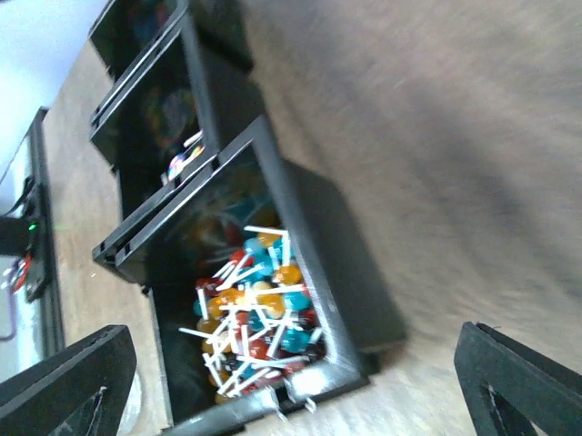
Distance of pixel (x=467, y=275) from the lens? In camera coordinates, pixel (x=467, y=275) has a depth of 6.8 inches.
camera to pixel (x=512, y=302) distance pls Pixel (x=512, y=302) sits 6.3 inches from the camera.
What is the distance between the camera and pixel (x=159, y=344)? The range from the camera to pixel (x=159, y=344) is 9.6 inches.
